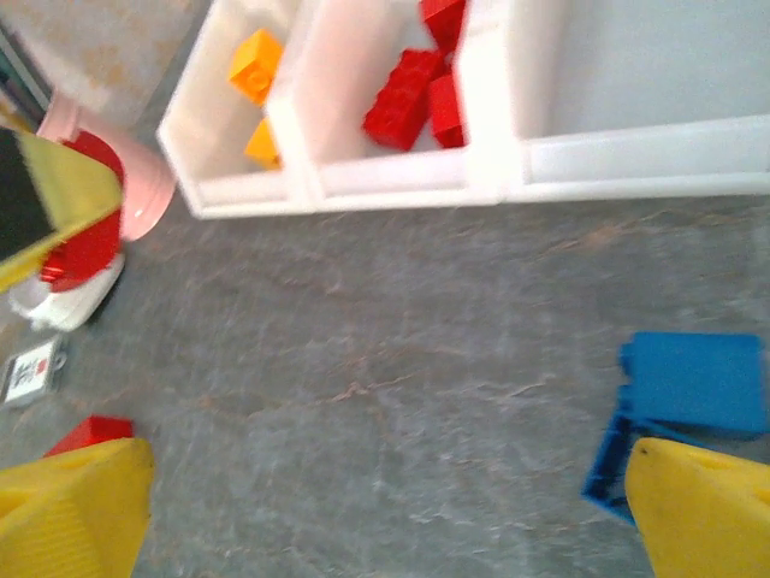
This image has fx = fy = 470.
Question: If the red lego at [448, 18] were spun around to face directly away from the yellow lego at [258, 57], which side of the picture would it be facing, left or right?
Answer: Right

Question: Were the photo reflected across its vertical midline, where would the yellow lego at [258, 57] end up, left or right?
Answer: Right

